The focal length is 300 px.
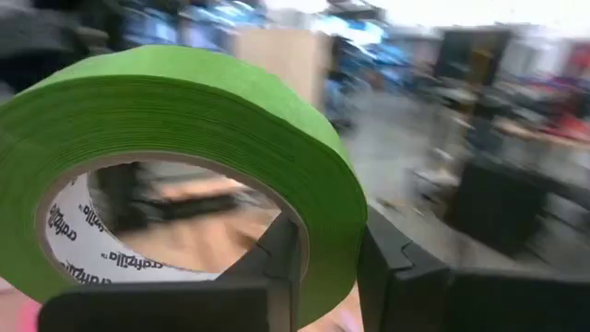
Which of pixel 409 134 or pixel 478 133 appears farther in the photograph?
pixel 409 134

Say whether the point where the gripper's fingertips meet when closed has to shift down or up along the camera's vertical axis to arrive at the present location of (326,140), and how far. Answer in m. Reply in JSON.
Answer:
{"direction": "up", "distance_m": 0.025}

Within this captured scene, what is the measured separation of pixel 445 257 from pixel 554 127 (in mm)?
1410

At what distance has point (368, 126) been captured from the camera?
4773mm

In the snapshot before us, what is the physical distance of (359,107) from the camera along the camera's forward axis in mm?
4762

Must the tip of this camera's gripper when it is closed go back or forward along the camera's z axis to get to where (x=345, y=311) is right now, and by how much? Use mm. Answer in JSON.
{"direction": "forward", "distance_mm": 375}

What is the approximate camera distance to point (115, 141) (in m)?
0.071

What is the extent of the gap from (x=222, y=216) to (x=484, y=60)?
104.07 inches

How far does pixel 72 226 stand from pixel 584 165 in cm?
330.9

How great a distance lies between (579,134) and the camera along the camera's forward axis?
85.51 inches

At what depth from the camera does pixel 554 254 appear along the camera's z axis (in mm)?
2148

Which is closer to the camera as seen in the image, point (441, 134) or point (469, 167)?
point (469, 167)

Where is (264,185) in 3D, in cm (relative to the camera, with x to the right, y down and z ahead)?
(-0.7, 0.5, 8.0)

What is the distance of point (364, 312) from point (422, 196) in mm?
3006

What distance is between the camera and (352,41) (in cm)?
442.8

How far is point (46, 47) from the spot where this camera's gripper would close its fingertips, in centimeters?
22.0

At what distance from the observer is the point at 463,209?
7.624 feet

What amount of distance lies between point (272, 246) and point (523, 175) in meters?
2.571

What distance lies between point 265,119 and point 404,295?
0.155 ft

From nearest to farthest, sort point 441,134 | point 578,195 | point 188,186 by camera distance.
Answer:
point 188,186, point 578,195, point 441,134

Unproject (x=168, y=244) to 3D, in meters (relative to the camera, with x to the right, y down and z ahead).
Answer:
(-0.248, 0.154, 0.598)

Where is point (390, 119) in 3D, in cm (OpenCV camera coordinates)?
(151.6, -74.6, 462.3)

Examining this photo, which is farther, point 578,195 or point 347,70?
point 347,70

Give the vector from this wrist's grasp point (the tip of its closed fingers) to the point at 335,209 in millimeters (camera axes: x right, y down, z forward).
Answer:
(2, -7, -24)

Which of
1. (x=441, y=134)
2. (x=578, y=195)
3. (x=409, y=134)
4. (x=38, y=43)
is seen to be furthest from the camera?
(x=409, y=134)

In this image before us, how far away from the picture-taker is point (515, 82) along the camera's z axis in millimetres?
2625

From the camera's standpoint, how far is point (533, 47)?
279.3cm
